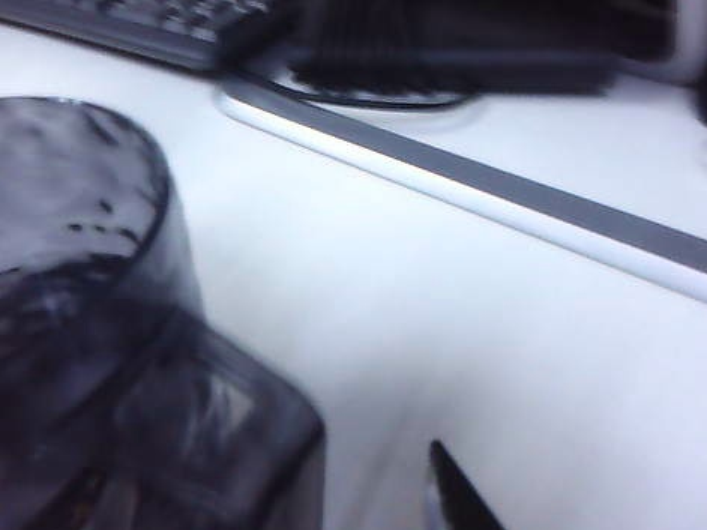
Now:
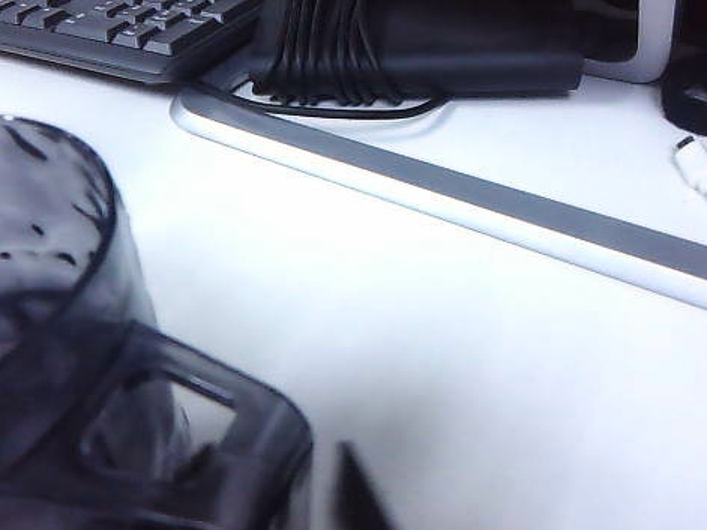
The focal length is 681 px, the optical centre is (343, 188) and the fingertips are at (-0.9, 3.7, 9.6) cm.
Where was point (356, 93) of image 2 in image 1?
[393, 86]
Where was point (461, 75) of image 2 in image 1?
[497, 71]
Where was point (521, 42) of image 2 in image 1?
[558, 40]
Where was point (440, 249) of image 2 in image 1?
[468, 241]
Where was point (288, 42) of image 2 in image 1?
[330, 33]
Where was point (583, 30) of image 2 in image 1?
[619, 29]
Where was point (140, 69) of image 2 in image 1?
[186, 55]
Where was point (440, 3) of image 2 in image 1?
out of view
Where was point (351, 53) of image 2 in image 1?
[391, 45]
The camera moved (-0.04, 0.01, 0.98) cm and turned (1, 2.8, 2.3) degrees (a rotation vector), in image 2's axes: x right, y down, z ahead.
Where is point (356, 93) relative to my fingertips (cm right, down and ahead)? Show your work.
Same point in image 1: (393, 86)
Lens distortion: small
With the camera's turn undone = (393, 86) rotated by (-1, -2.8, -2.3) degrees = (356, 97)
Disparity in y = 97 - 93 = 4 px, too small to triangulate
Estimated depth ~ 30.5 cm
Right of the camera = (x - centre x) * depth / focal length = (356 - 343) * 30.5 / 681 = 0.6 cm
Down from the camera = (y - centre y) * depth / focal length = (93 - 188) * 30.5 / 681 = -4.3 cm
From the fingertips = (right, down, depth) - fingertips = (0.6, -4.3, 30.5) - (-0.9, 3.7, 9.6) = (1.5, -8.0, 20.9) cm
Between the fingers? no
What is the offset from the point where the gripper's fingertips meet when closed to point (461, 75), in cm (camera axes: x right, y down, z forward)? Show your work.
Same point in image 1: (497, 71)
Lens distortion: small
With the camera's turn undone = (497, 71) rotated by (-1, -2.8, -2.3) degrees = (457, 79)
Disparity in x = 457 - 461 = -4 px, too small to triangulate
Estimated depth ~ 30.0 cm
Right of the camera = (x - centre x) * depth / focal length = (461 - 343) * 30.0 / 681 = 5.2 cm
Down from the camera = (y - centre y) * depth / focal length = (75 - 188) * 30.0 / 681 = -5.0 cm
From the fingertips = (right, down, depth) - fingertips = (5.2, -5.0, 30.0) - (-0.9, 3.7, 9.6) = (6.1, -8.7, 20.4) cm
Between the fingers? no
